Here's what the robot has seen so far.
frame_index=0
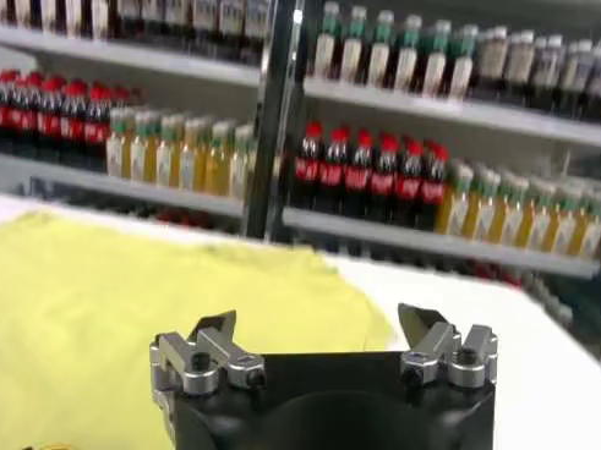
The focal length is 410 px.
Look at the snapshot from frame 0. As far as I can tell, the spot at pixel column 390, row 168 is 0.785 m from the camera.
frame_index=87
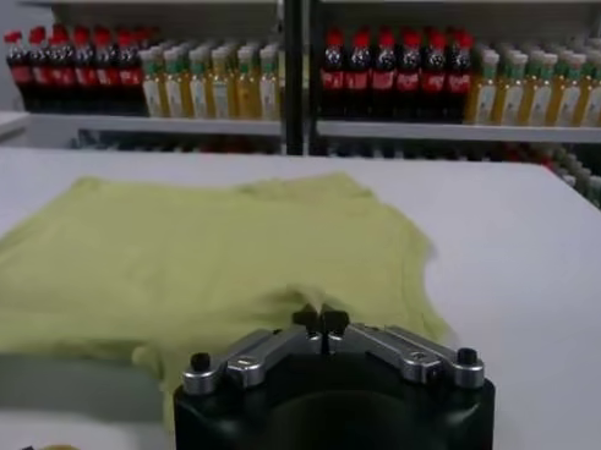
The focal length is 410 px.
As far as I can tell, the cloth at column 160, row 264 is 0.460 m from the camera.
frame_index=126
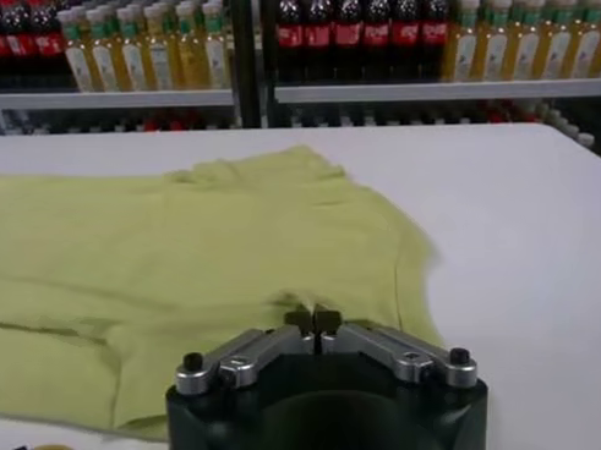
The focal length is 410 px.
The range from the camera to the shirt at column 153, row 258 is 0.351 m.
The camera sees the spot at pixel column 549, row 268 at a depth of 0.329 m.
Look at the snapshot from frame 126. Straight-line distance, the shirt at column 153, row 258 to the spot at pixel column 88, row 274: 0.053 m.
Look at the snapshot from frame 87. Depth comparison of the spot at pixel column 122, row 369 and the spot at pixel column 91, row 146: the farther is the spot at pixel column 91, row 146.
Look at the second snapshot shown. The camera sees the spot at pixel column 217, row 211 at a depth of 0.570 m.
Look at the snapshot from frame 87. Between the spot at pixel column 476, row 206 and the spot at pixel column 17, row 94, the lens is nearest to the spot at pixel column 476, row 206.
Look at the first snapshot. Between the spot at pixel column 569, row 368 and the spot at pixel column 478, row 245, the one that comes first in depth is the spot at pixel column 569, row 368.
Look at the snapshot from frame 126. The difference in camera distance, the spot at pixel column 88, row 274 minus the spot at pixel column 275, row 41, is -0.682 m.
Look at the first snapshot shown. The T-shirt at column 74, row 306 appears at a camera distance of 0.319 m.
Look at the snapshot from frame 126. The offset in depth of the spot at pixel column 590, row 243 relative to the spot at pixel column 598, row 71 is -0.664 m.
